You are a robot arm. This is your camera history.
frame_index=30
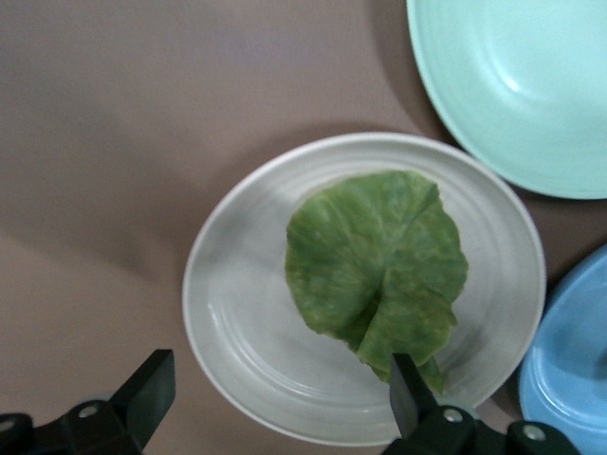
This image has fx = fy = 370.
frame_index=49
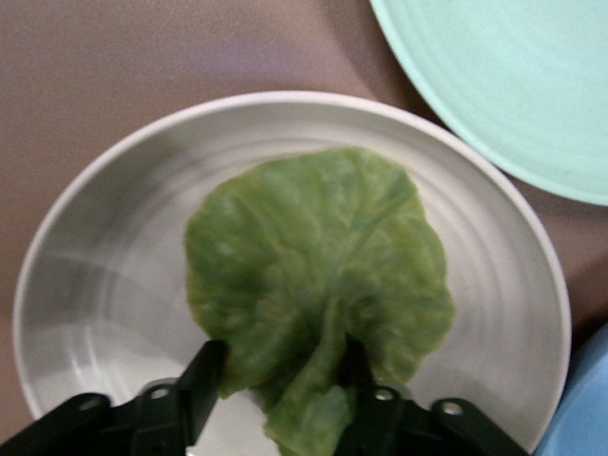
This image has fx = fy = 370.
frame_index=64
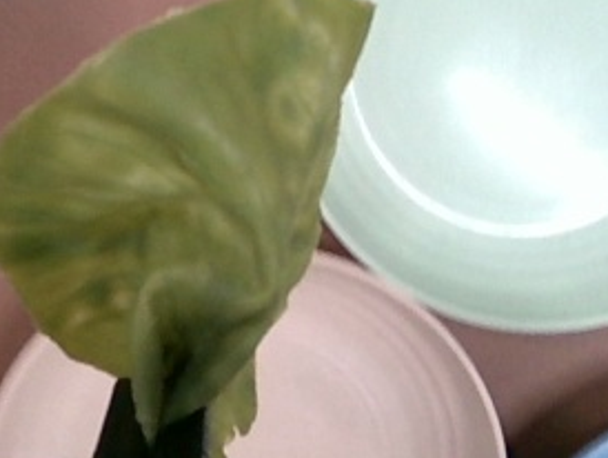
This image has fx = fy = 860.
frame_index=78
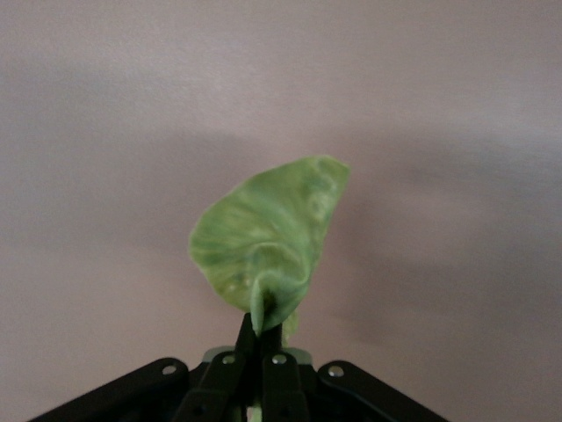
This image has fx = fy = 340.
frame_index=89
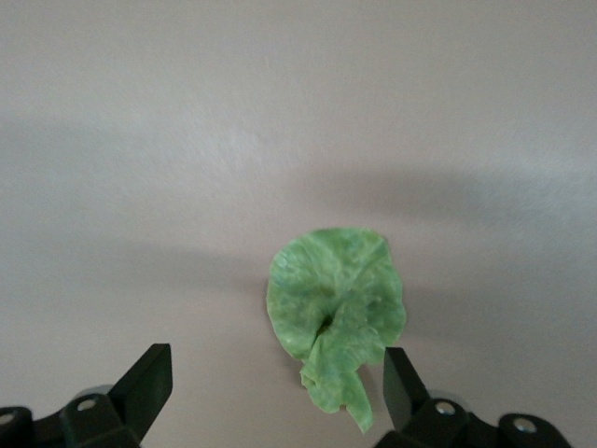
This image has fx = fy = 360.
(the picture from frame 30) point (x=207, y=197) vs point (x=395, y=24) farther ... Point (x=207, y=197)
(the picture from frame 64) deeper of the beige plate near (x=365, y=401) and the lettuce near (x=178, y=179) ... The beige plate
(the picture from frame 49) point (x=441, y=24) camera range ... 12 centimeters
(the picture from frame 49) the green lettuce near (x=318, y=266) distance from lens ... 13 centimeters
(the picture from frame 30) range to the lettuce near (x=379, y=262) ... 20 centimeters
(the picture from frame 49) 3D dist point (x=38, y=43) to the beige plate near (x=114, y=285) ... 9 centimeters
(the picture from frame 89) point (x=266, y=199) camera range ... 26 centimeters
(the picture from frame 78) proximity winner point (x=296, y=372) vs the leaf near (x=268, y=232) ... Point (x=296, y=372)
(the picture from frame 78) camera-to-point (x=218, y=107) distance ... 23 centimeters
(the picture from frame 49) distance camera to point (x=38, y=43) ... 12 centimeters
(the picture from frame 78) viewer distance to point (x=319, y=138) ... 23 centimeters
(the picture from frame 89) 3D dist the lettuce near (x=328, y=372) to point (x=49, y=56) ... 30 centimeters
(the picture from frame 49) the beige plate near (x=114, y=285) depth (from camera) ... 14 centimeters
